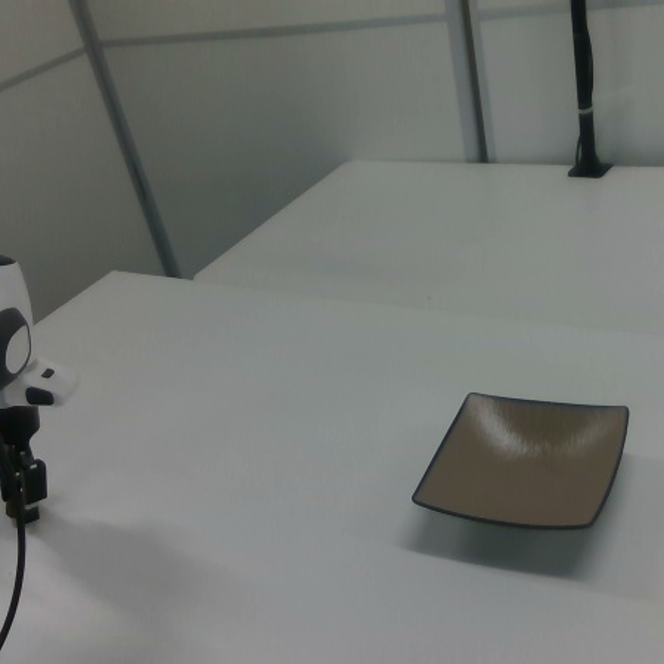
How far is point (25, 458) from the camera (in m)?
1.122
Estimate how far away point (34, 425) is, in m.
1.133
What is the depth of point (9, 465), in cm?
113.5
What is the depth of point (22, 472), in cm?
110.6
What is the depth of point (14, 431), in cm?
110.9
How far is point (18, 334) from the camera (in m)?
1.006
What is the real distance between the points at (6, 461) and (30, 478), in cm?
4.7
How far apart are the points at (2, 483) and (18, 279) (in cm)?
31.3
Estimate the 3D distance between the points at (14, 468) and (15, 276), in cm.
25.7
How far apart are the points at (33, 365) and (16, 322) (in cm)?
10.3
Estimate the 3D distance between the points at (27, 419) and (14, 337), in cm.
16.3
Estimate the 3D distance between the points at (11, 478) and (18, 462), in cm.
2.9
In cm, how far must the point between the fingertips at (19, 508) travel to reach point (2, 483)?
4.2
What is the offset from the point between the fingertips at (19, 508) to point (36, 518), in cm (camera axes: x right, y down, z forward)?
3.3, 0.9, -2.8
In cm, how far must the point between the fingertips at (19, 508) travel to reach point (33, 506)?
5.1
